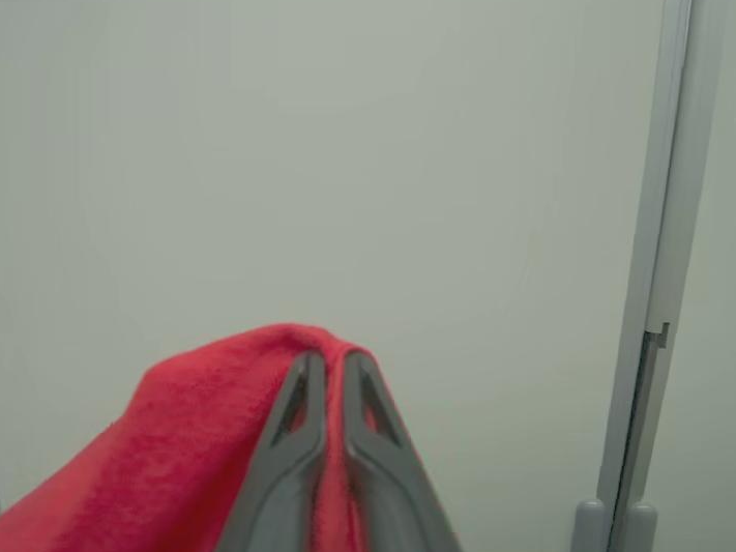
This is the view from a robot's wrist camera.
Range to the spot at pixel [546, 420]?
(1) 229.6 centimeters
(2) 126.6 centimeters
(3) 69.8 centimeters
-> 3
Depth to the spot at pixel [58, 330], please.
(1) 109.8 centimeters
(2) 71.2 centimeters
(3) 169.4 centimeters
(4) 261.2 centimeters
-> 2
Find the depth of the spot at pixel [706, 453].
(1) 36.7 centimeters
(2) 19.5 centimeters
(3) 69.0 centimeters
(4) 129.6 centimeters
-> 3
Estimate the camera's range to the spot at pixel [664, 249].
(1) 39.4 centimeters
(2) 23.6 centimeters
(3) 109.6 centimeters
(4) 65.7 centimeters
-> 4
